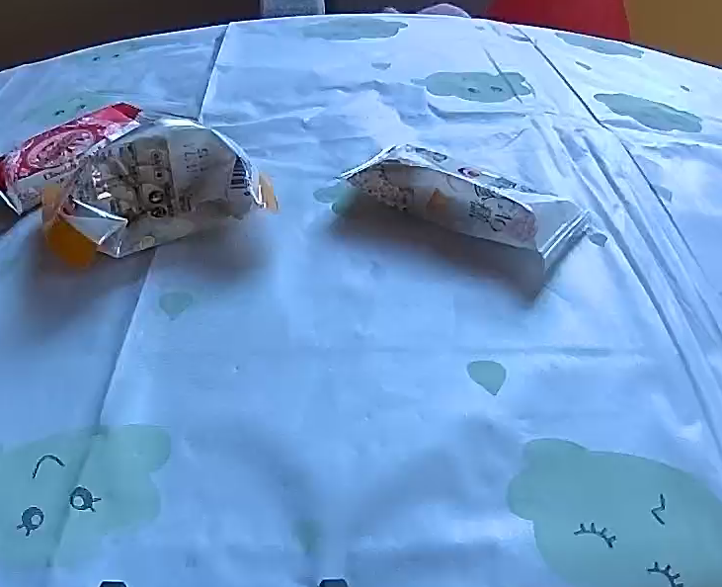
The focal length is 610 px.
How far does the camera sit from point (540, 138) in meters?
0.275

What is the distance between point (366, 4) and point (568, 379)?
0.925 metres

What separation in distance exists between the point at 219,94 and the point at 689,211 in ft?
0.787

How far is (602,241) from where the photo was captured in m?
0.216

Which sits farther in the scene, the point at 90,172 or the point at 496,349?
the point at 90,172

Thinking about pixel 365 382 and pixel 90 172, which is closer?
pixel 365 382

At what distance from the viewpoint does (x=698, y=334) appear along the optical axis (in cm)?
18.1

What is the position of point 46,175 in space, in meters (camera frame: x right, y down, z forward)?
(-0.129, -0.056, 0.232)

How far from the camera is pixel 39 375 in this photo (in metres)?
0.165

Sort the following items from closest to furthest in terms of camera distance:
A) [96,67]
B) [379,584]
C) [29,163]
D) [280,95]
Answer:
1. [379,584]
2. [29,163]
3. [280,95]
4. [96,67]

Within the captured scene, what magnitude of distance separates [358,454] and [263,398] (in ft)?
0.102

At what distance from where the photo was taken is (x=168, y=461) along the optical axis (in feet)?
0.463

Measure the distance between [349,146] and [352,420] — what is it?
149mm

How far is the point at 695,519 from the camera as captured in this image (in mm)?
129

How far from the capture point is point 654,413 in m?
0.155

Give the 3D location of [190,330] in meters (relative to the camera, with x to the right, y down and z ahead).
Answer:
(-0.051, 0.011, 0.179)

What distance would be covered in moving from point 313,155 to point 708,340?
0.171 metres

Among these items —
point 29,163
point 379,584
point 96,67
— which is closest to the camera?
point 379,584

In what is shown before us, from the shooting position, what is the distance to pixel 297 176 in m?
0.247

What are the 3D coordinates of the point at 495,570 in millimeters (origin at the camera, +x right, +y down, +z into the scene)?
(32, 58, 120)

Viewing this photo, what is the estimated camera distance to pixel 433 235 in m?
0.215

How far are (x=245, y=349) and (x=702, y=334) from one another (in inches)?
5.88

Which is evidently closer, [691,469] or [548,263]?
[691,469]
